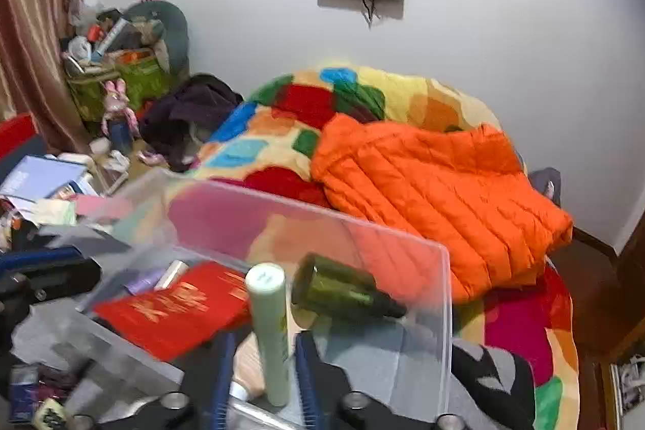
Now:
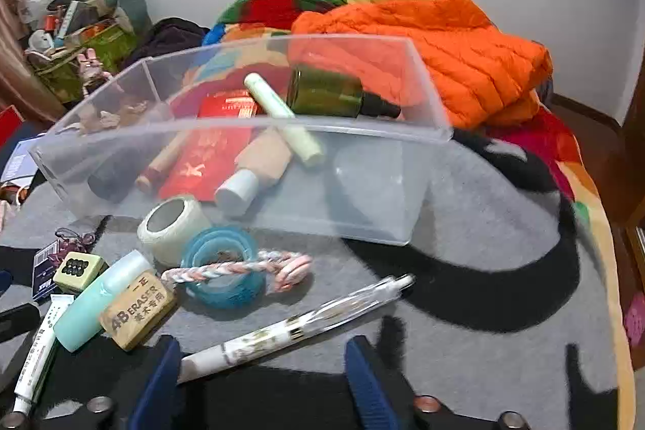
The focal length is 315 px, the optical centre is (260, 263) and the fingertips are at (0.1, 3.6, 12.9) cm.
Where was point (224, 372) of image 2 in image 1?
out of view
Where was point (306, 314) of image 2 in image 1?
out of view
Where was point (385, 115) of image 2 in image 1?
[390, 316]
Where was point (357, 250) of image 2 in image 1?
out of view
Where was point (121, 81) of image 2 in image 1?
[129, 194]
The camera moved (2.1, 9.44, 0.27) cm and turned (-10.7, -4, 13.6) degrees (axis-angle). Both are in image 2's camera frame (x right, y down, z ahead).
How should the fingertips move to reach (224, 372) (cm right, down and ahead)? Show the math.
In image 1: out of view, so can't triangulate
Depth by eye: about 13.5 cm
Right of the camera: about -1.6 cm
Down from the camera: about 4.9 cm
Offset = (right, down, depth) - fingertips = (-1.6, 4.9, 13.5) - (0.1, 3.6, 12.9) = (-1.7, 1.3, 0.6) cm
Between the fingers? maybe
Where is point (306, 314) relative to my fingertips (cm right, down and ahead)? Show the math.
In image 1: out of view, so can't triangulate
Depth by eye: about 13.3 cm
Right of the camera = (x - centre x) * depth / focal length = (306 - 260) * 13.3 / 315 = 1.9 cm
Down from the camera = (y - centre y) * depth / focal length = (314 - 263) * 13.3 / 315 = 2.2 cm
Offset = (right, down, depth) - fingertips = (1.9, 2.2, 13.3) - (0.1, 3.6, 12.9) = (1.8, -1.4, 0.4) cm
Between the fingers? maybe
